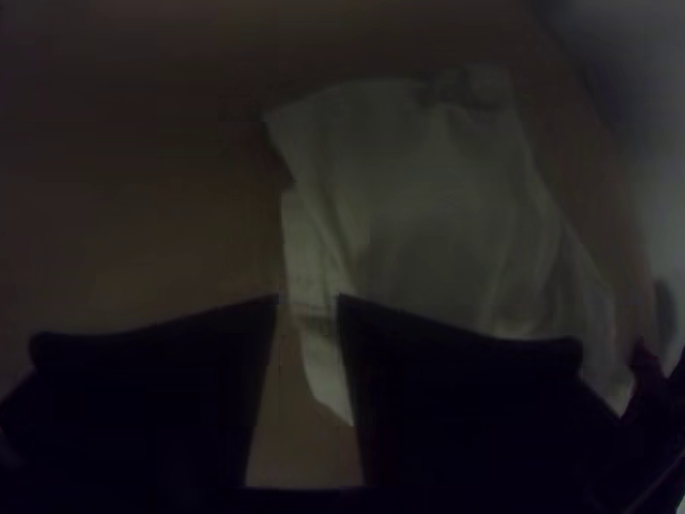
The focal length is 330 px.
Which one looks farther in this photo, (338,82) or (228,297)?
(338,82)

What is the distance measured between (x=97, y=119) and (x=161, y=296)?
0.412 feet

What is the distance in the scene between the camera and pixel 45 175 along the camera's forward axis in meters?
0.139

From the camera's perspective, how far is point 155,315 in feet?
0.502

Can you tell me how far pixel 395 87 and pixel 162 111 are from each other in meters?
0.166

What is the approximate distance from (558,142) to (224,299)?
33.8 cm

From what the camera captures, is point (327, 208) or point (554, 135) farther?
point (554, 135)

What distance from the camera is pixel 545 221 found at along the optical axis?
9.51 inches

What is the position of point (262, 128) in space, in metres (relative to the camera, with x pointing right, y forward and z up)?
(-0.048, 0.184, 0.078)

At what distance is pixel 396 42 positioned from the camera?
22.8 cm

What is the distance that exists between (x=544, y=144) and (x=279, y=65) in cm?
25.3

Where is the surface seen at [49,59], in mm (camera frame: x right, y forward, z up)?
(-231, 142, 150)

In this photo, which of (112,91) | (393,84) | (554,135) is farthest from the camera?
(554,135)

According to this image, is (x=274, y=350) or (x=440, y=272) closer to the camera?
(x=274, y=350)

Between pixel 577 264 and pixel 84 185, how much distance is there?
1.288ft

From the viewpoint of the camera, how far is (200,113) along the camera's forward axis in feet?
0.572

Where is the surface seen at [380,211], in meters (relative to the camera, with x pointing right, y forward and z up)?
(0.023, 0.195, 0.027)

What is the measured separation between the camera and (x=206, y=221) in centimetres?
16.8

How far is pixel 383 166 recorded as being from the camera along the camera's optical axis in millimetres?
202

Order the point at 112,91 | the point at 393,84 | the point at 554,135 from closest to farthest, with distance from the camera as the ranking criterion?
the point at 112,91, the point at 393,84, the point at 554,135

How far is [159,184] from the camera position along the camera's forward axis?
0.162m

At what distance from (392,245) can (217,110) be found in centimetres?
13.7

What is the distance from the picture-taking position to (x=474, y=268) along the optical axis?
21.1 centimetres
